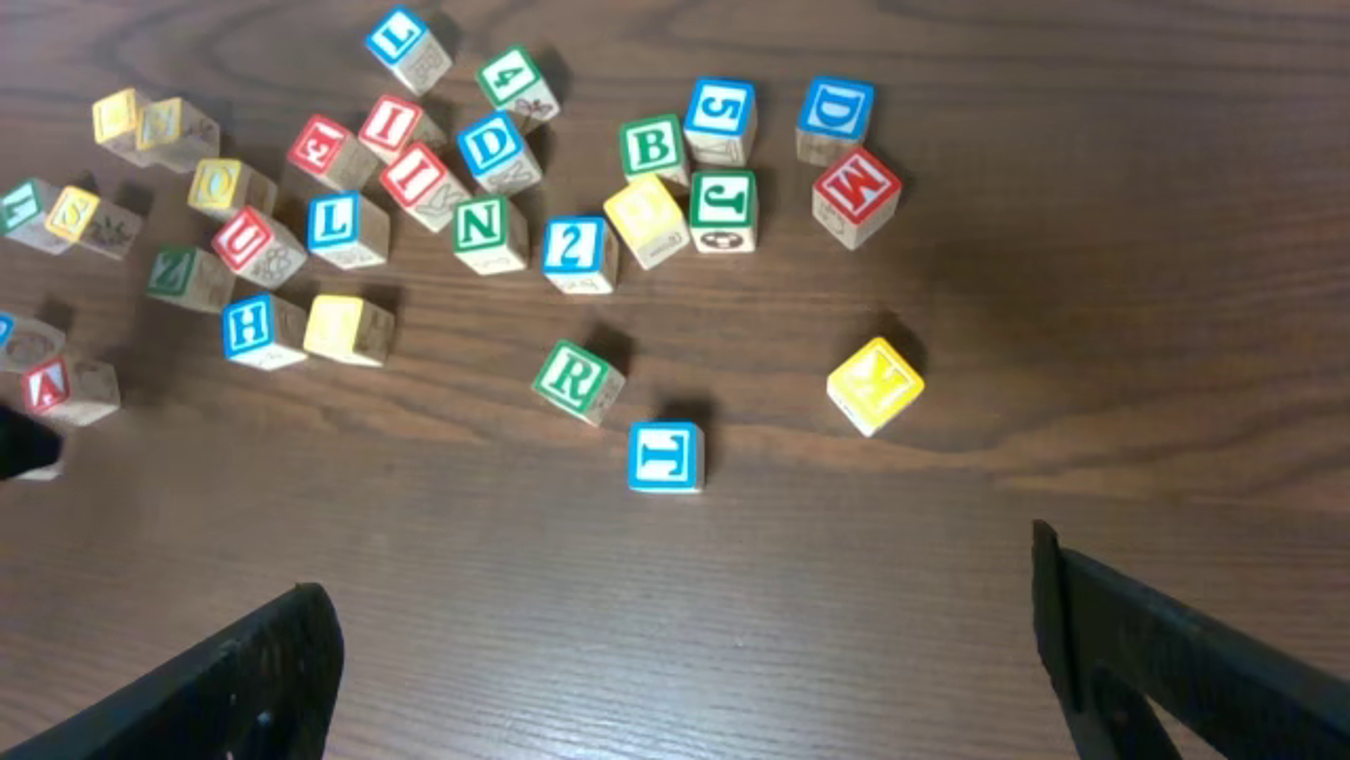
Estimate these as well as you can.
Could you tell me the width of the blue-topped cube at x=663, y=444, in inches? Just the number.
=> 1.3
Need depth of the yellow cube at x=349, y=334 from the camera. (Unit: inches) Just the number.
=> 13.9
What width must the gripper clear to close on the yellow-topped cube at x=644, y=212, in inches? Just the number.
=> 1.2
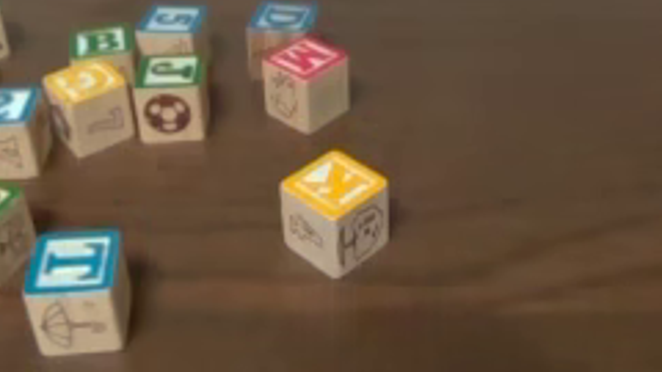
Could you tell me the width of the cube at x=335, y=191, in inches? Just the number.
=> 1.6
Need depth of the cube at x=335, y=191 from the camera. (Unit: inches) Just the number.
=> 13.1
